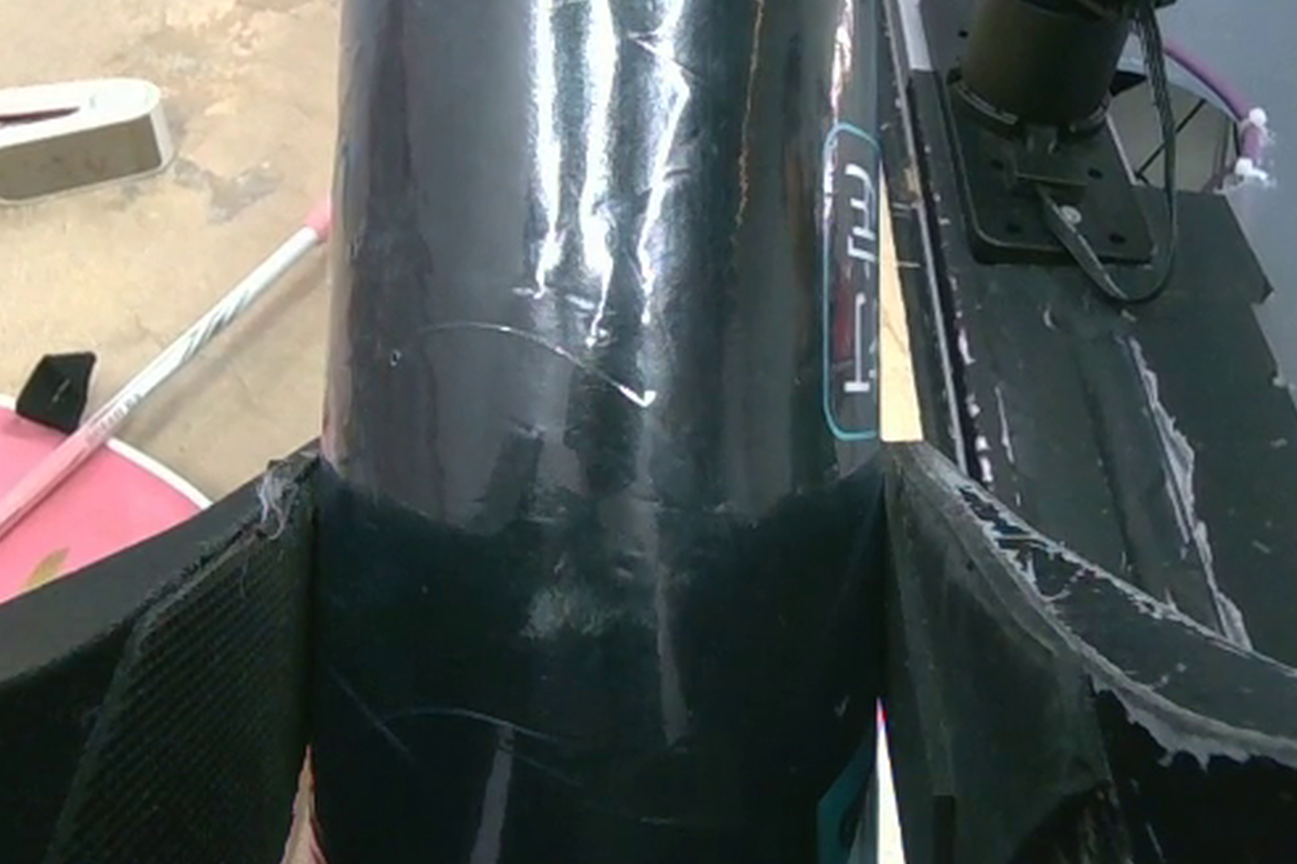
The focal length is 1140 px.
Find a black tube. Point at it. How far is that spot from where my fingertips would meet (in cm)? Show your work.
Where the fingertips would meet: pixel (633, 470), depth ≈ 14.8 cm
Black tube: pixel (595, 669), depth ≈ 10.1 cm
Ahead = object depth - fingertip depth = 10.1 - 14.8 = -4.7 cm
Right of the fingertips ≈ -0.1 cm
Down from the fingertips ≈ 1.0 cm
Distance = sqrt(ahead^2 + right^2 + down^2) = sqrt((-4.7)^2 + (-0.1)^2 + 1.0^2) = 4.8 cm
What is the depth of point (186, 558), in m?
0.10
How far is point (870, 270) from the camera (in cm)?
12.4
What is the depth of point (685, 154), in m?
0.11
